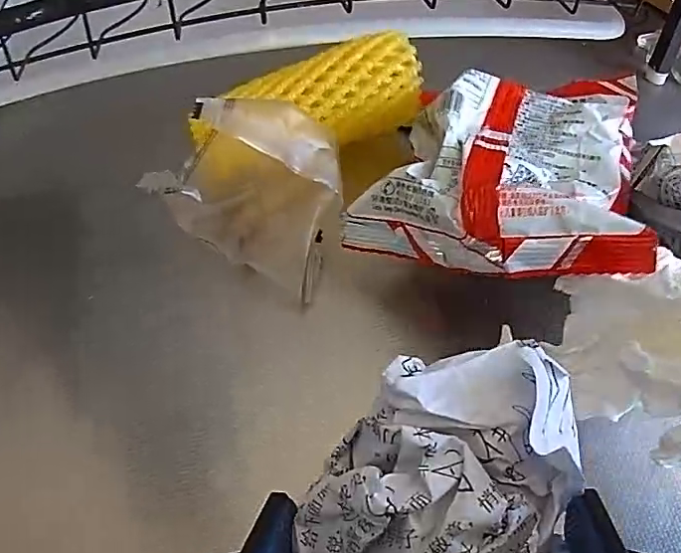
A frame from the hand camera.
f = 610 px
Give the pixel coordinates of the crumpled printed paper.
(444, 506)

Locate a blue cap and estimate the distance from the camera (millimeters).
blue cap not found

